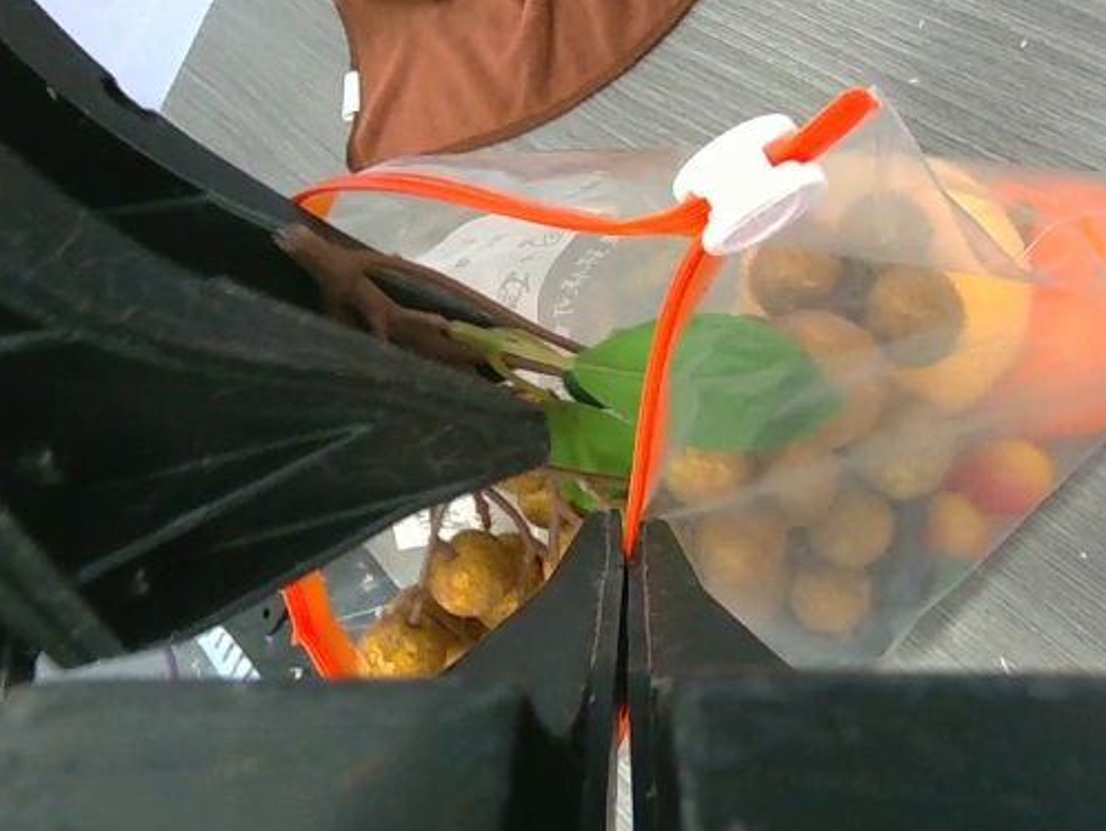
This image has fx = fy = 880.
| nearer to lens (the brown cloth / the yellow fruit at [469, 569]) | the yellow fruit |
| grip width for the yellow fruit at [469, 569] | 2 centimetres |
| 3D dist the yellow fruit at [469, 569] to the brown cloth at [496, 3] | 37 centimetres |
